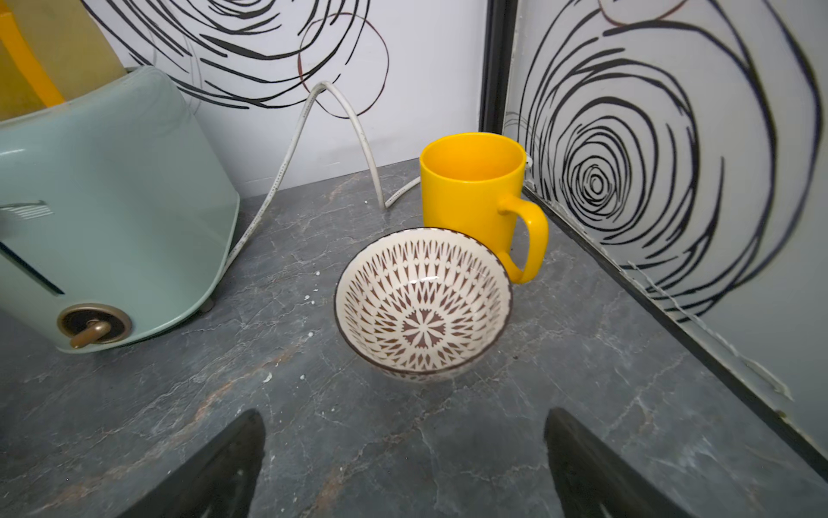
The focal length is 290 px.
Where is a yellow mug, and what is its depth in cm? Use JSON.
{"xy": [475, 187], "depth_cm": 19.9}
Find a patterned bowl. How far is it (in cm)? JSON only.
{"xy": [422, 305], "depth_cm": 23.3}
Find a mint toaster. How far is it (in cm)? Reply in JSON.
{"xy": [103, 215], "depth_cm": 18.9}
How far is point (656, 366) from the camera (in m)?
0.196
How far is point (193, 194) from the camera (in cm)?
27.4
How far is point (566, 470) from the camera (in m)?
0.084
